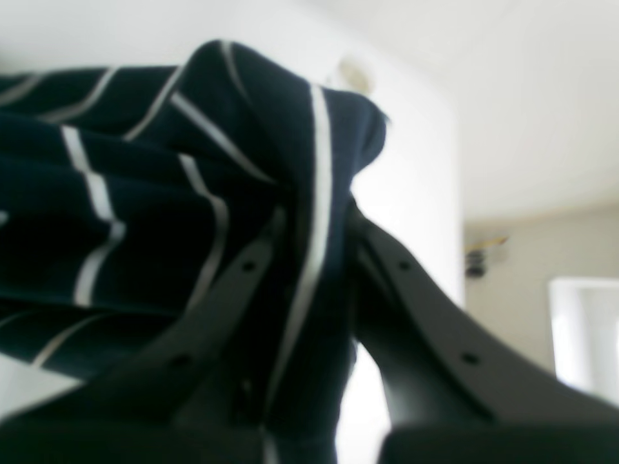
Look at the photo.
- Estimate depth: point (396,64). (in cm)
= 54.9
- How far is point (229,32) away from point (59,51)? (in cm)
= 16.8
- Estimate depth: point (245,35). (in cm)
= 41.1
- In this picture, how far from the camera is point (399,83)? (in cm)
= 54.3
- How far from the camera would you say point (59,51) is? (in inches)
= 12.3
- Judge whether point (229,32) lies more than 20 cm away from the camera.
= yes
